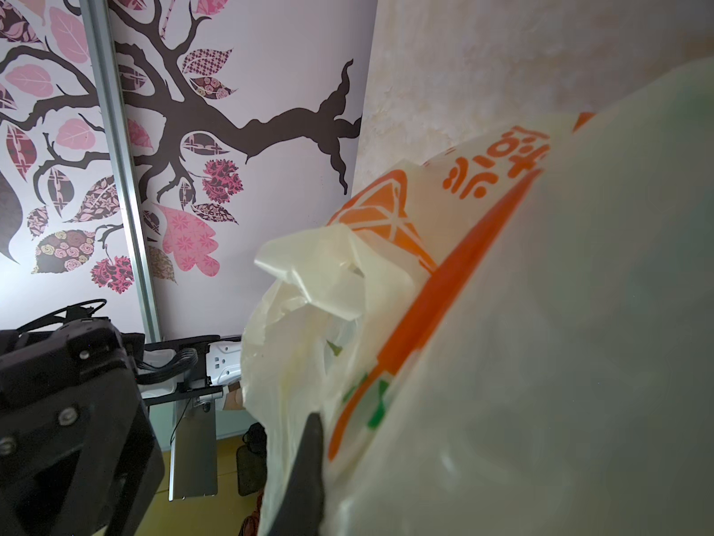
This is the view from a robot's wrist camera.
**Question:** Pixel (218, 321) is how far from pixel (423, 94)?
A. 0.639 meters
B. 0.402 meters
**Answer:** A

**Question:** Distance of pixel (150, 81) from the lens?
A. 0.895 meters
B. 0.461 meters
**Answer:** B

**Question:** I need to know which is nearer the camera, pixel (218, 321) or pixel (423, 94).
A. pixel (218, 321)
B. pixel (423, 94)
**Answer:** B

